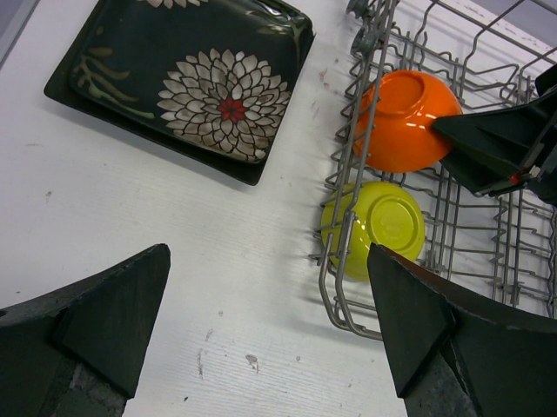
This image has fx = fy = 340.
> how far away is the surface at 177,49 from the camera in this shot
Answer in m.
0.342 meters
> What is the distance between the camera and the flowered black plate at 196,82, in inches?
13.5 inches
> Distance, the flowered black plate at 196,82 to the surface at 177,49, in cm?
4.0 centimeters
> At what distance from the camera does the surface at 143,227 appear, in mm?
323 millimeters
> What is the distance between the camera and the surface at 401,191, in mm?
347 millimeters
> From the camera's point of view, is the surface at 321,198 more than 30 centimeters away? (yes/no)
yes
